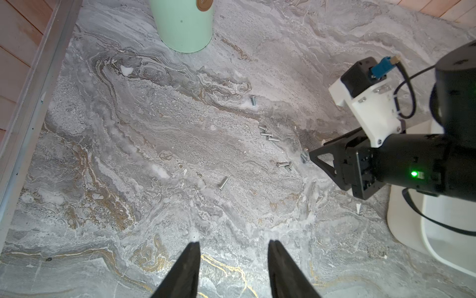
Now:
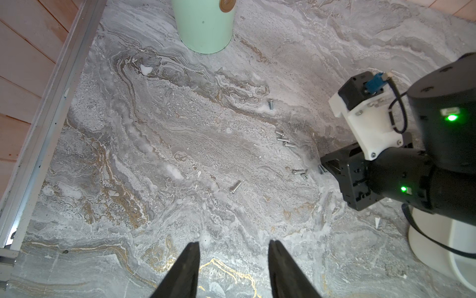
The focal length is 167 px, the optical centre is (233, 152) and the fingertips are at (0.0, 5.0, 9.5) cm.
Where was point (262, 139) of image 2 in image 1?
[246, 135]
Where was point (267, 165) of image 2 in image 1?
[252, 160]
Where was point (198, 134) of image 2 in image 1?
[182, 132]
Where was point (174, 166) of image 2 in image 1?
[159, 166]
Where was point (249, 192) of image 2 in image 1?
[236, 187]
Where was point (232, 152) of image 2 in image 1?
[218, 148]
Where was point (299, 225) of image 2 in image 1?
[285, 216]
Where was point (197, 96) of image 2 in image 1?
[180, 95]
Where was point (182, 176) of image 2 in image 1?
[168, 175]
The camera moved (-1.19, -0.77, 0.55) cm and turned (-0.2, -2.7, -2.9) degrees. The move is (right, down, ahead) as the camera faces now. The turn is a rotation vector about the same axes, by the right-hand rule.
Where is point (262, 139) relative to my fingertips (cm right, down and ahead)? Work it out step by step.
Match in image 1: (246, 135)
Lens distortion: small
Corrected for the turn = (246, 135) rotated by (0.2, 2.7, 2.9) degrees = (255, 135)
Disparity in x = 255 - 262 = -7 px, too small to triangulate
Depth ~ 29.8 cm
Right of the camera ~ 5.1 cm
Down from the camera ~ -2.1 cm
From the fingertips = (right, down, depth) - fingertips = (5.1, -2.1, 29.8) - (0.0, 5.0, 9.5) = (5.1, -7.1, 20.3) cm
Between the fingers? no
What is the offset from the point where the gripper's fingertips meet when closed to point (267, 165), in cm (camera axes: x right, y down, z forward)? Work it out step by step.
Match in image 1: (252, 160)
Lens distortion: small
Corrected for the turn = (252, 160) rotated by (0.2, 2.7, 2.9) degrees = (260, 161)
Disparity in x = 260 - 267 = -7 px, too small to triangulate
Depth ~ 29.1 cm
Right of the camera ~ 5.8 cm
Down from the camera ~ 2.1 cm
From the fingertips = (right, down, depth) - fingertips = (5.8, 2.1, 29.1) - (0.0, 5.0, 9.5) = (5.8, -2.9, 19.6) cm
Between the fingers? no
